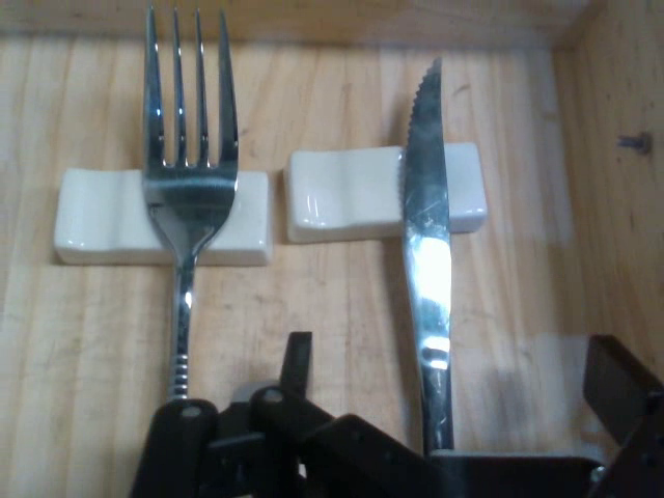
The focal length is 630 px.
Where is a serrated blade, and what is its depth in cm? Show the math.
Pixel: (427, 254)
Edges: (405, 258), (450, 256)
Size in the image = sqrt((450 - 405)**2 + (258 - 256)**2) = 45 px
True size ~ 1.7 cm
Distance from the camera = focal length * true size / size in the image = 630 * 1.7 / 45 = 23.8 cm
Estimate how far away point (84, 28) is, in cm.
25.7
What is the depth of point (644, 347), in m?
0.215
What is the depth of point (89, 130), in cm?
25.0
